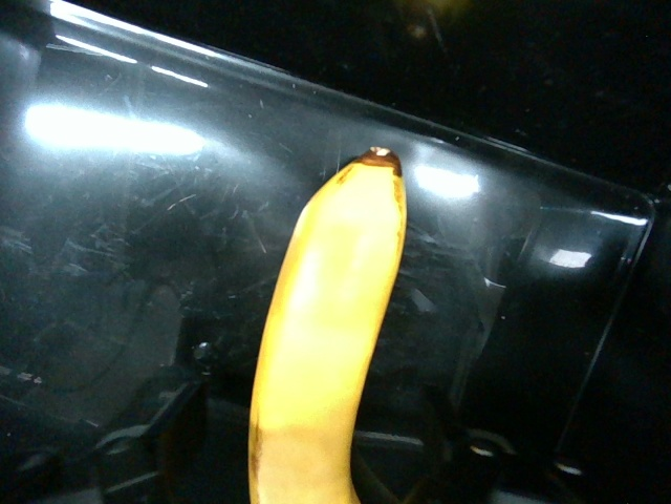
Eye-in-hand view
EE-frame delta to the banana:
0.7 centimetres right, then 4.9 centimetres up, then 4.3 centimetres back
